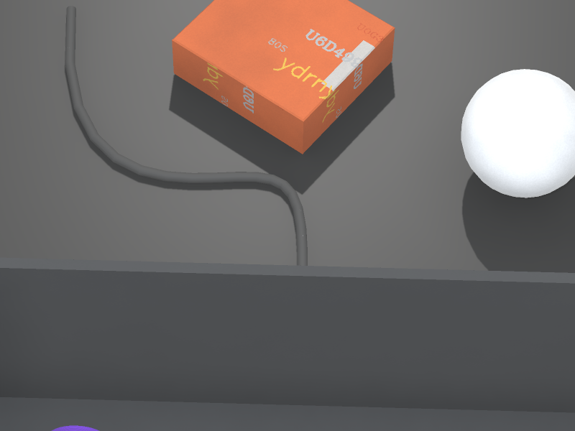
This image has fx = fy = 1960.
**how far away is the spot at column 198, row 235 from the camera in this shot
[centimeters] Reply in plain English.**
The depth is 101.8cm.

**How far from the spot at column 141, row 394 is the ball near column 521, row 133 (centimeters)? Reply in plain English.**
Just about 23.1cm.

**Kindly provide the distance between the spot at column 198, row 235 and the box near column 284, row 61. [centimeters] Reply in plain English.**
Close to 10.7cm.

